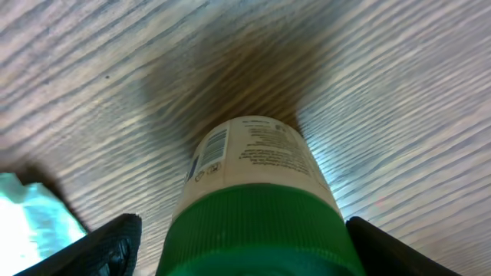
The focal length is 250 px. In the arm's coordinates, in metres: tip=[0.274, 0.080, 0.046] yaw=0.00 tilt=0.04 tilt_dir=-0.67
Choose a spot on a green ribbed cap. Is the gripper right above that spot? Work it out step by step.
Green ribbed cap: at (259, 229)
Spot straight below the gripper: (240, 155)
Offset right in the picture ≈ 0.004 m
Offset up in the picture ≈ 0.024 m, ignoring height (the point only appears below the landing spot because of the viewpoint)
Picture right, in the arm's axes = (cos(yaw), sin(yaw)) = (cos(0.00), sin(0.00)) = (1.000, 0.000)
Picture up, in the arm's axes = (-sin(yaw), cos(yaw)) = (0.000, 1.000)
Move = offset right × picture right + offset up × picture up = 0.004 × (1.000, 0.000) + 0.024 × (0.000, 1.000) = (0.004, 0.024) m
Target = tip + move = (0.274, 0.080) + (0.004, 0.024) = (0.278, 0.104) m
Length of the move = √(0.004² + 0.024²) = 0.024 m
Lined up (within 0.02 m)? 0.024 ≥ 0.02, so no
